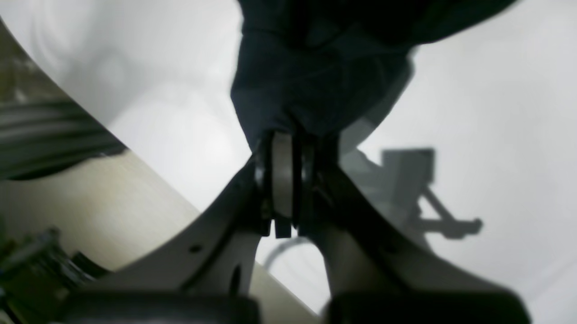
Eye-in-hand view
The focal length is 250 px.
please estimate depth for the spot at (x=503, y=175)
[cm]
18.5 cm

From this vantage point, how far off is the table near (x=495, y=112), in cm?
17.5 cm

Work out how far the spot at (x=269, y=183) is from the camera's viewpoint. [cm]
9.4 cm

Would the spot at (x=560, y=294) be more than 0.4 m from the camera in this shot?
nope

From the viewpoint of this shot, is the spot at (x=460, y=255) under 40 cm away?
yep

